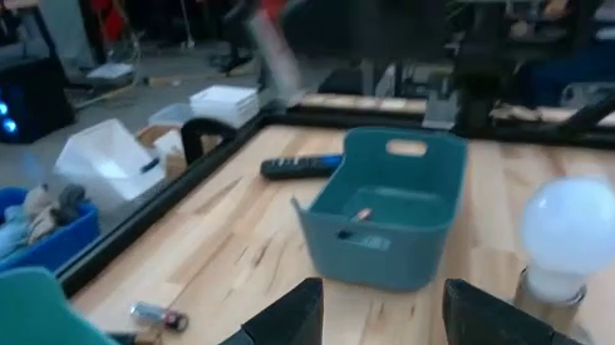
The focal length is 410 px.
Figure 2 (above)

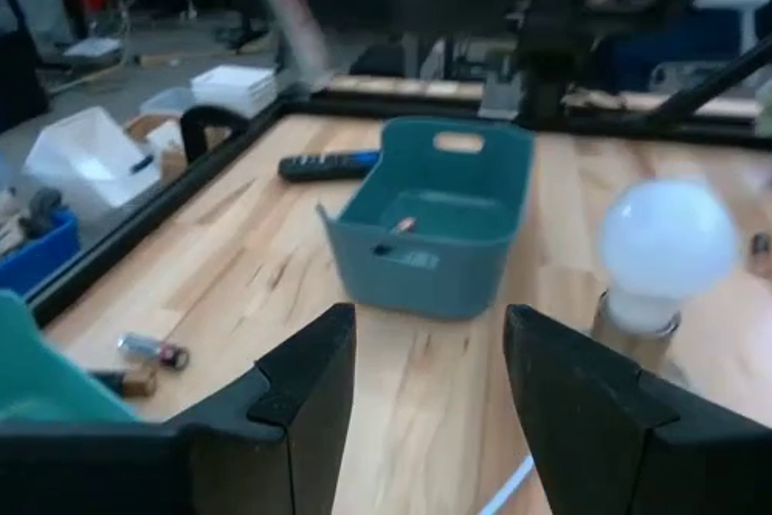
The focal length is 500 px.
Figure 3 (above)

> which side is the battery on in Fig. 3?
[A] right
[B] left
[B] left
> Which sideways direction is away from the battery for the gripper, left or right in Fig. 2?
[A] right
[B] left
[A] right
